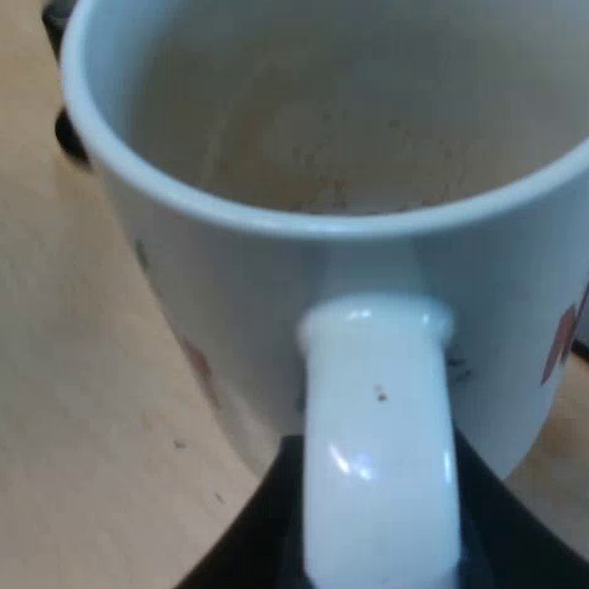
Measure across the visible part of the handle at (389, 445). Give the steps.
True span ≈ 1.6 cm
Opposite edges: (305, 448), (452, 444)
Apparent span = √((452 − 305)² + (448 − 444)²) = 147 px
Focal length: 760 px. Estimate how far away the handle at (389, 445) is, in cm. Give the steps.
Distance from the camera = focal length × true span / apparent span = 760 × 1.6 / 147 = 8.3 cm
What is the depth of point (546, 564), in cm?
7.4
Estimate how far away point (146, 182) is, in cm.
9.1
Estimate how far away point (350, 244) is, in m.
0.085
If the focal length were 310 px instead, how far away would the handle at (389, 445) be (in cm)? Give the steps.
Distance from the camera = focal length × true span / apparent span = 310 × 1.6 / 147 = 3.4 cm
